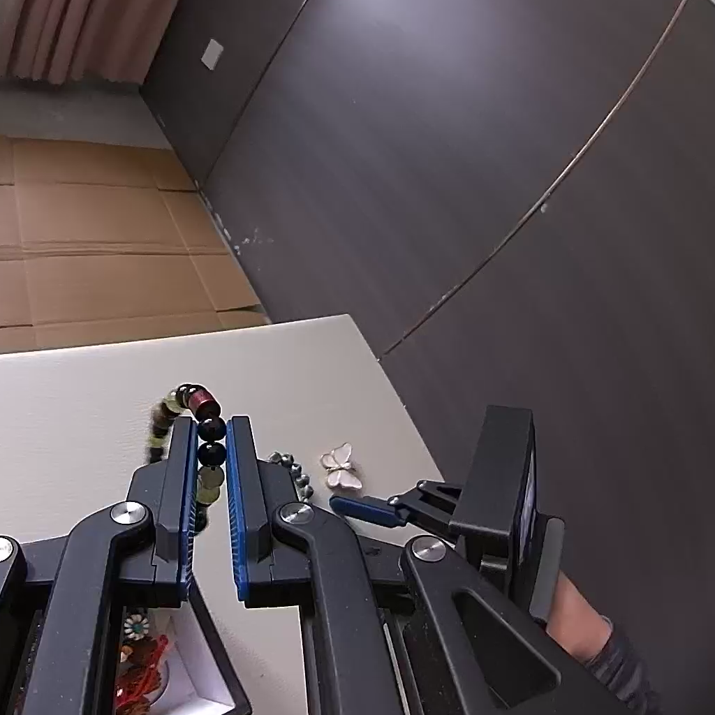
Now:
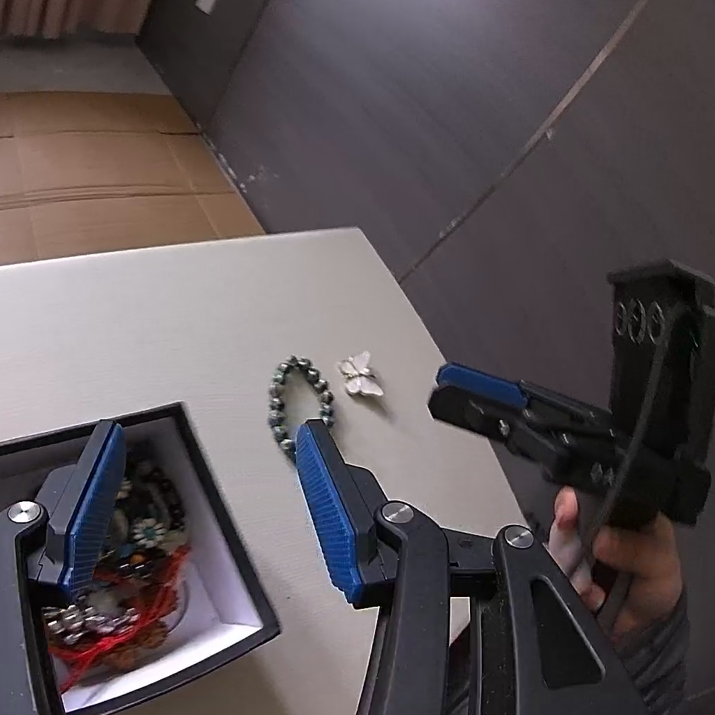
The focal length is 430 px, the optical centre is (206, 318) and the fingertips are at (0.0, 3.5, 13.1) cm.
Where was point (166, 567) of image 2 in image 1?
[151, 651]
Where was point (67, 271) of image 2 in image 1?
[64, 363]
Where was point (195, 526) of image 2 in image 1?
[177, 617]
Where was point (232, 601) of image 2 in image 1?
[208, 679]
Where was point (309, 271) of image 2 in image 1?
[297, 363]
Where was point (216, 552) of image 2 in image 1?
[195, 636]
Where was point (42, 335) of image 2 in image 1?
[37, 429]
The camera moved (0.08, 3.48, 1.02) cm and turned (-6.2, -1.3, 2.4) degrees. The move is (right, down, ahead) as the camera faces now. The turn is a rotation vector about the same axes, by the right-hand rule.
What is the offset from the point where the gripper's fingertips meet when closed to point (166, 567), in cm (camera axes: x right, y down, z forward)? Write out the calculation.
Match in image 1: (151, 651)
Lens distortion: too large to triangulate
Depth ≈ 17.0 cm
Right of the camera ≈ -1.8 cm
Down from the camera ≈ 11.2 cm
From the fingertips = (right, down, depth) - fingertips = (-1.8, 11.2, 17.0) - (0.0, 3.5, 13.1) = (-1.8, 7.7, 3.9) cm
Between the fingers? no
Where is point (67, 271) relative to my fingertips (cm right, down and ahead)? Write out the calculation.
Match in image 1: (64, 363)
Lens distortion: too large to triangulate
Depth ≈ 26.9 cm
Right of the camera ≈ -9.1 cm
Down from the camera ≈ -3.1 cm
From the fingertips = (right, down, depth) - fingertips = (-9.1, -3.1, 26.9) - (0.0, 3.5, 13.1) = (-9.1, -6.6, 13.8) cm
Between the fingers? no
